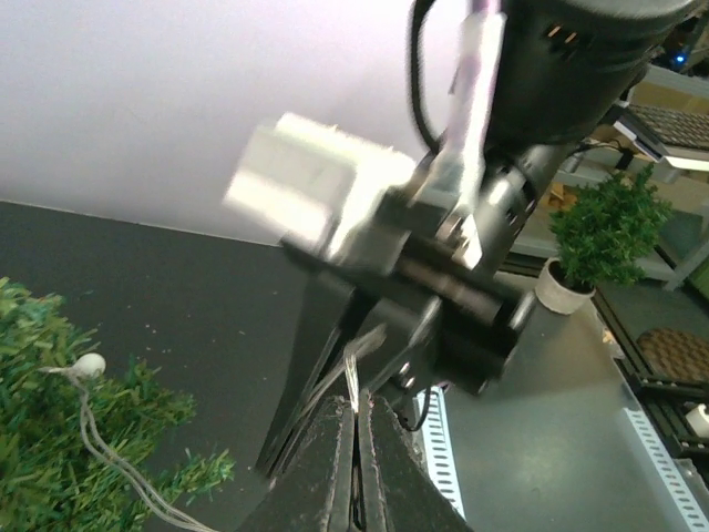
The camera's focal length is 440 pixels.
Answer this for the image: the spot at pixel (103, 104) closer to the camera than the spot at pixel (155, 411)?
Options: Yes | No
Answer: No
Please estimate how far the spot at pixel (93, 478) lies from the spot at pixel (334, 29).
Options: 63.5 cm | 105.8 cm
Answer: 63.5 cm
So which is further, the spot at pixel (334, 29) or the spot at pixel (93, 478)?
Options: the spot at pixel (93, 478) | the spot at pixel (334, 29)
Answer: the spot at pixel (334, 29)
distance from camera to the spot at pixel (435, 78)?
Options: 22.2 cm | 119.8 cm | 38.9 cm | 68.3 cm
Answer: 68.3 cm
